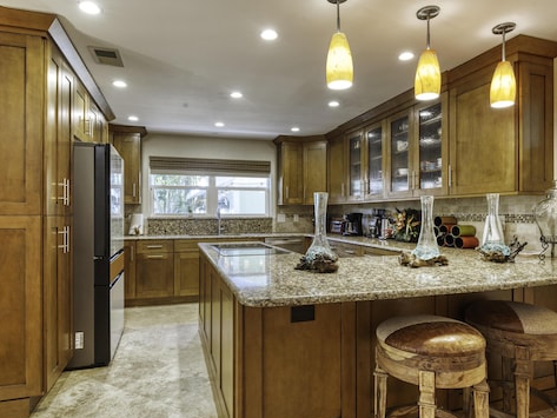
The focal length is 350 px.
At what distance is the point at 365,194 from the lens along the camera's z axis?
4.34m

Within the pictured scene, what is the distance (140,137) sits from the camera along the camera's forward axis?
5.08 m

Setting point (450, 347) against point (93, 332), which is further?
point (93, 332)

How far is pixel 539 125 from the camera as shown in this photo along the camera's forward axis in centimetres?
248

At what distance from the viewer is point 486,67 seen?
8.62 ft

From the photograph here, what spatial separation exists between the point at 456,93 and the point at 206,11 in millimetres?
2088

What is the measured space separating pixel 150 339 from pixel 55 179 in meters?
1.86

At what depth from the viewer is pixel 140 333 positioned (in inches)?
143

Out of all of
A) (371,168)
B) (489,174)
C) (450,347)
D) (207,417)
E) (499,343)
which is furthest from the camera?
(371,168)

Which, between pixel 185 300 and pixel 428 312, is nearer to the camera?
pixel 428 312

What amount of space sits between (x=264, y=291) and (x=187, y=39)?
1905mm

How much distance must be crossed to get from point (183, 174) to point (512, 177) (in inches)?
171

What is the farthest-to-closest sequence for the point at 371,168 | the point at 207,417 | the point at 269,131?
the point at 269,131 > the point at 371,168 > the point at 207,417

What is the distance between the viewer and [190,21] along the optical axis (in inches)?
87.1

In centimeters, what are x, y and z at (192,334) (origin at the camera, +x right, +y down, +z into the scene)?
(-88, 129, 360)

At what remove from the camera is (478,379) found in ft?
4.48

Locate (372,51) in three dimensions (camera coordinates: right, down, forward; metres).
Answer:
(0.69, -1.15, 2.58)

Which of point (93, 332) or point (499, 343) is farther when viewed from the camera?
point (93, 332)

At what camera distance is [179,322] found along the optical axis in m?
4.05

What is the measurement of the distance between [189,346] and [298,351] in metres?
1.96

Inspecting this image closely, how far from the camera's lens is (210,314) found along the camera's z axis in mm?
2658

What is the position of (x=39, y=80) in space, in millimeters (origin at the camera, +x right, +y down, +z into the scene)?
(-1463, -785, 2196)

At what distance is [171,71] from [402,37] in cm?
182
